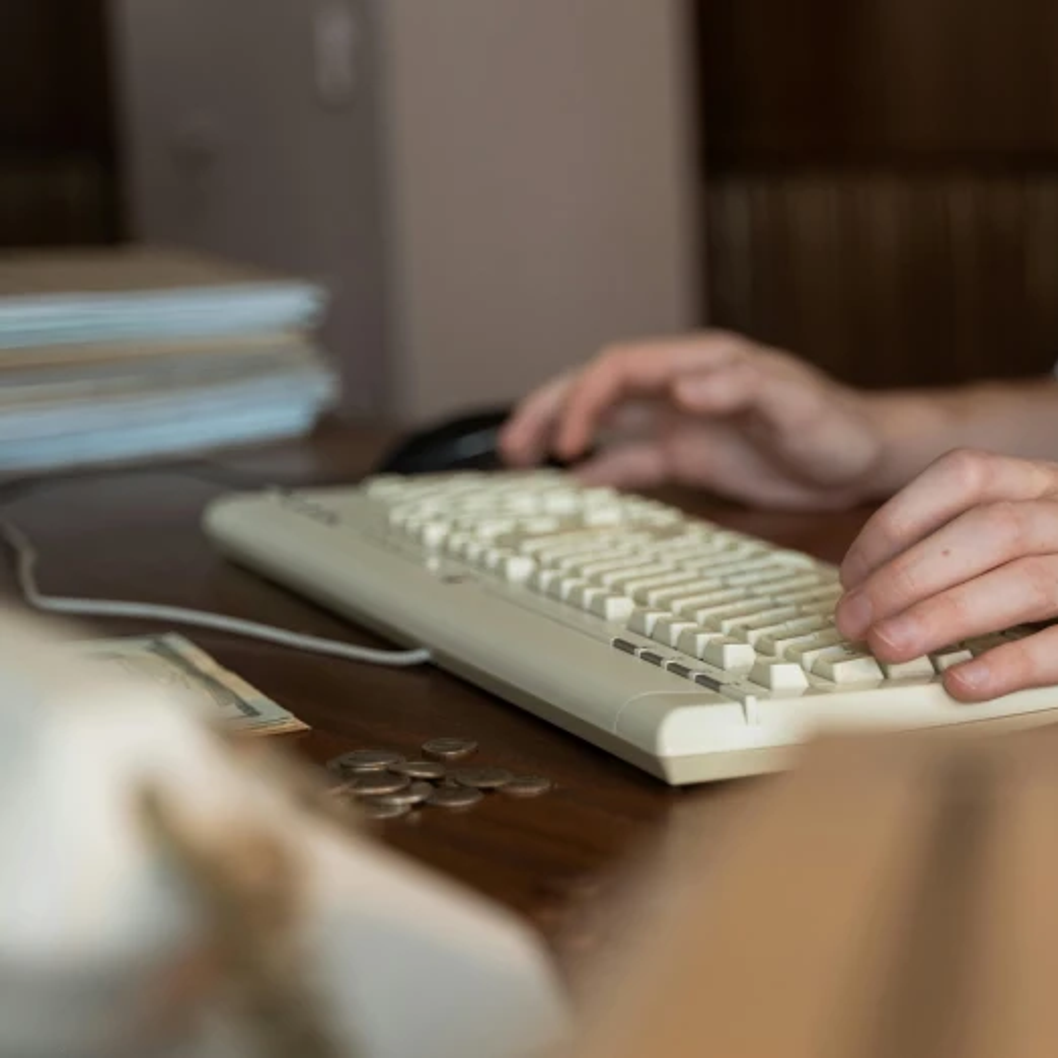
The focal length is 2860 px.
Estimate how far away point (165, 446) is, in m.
1.70
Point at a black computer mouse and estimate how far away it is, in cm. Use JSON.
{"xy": [452, 446], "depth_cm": 154.5}
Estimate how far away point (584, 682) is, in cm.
104.2
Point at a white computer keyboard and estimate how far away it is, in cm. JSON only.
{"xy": [611, 617], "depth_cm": 109.9}
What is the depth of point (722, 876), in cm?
69.3
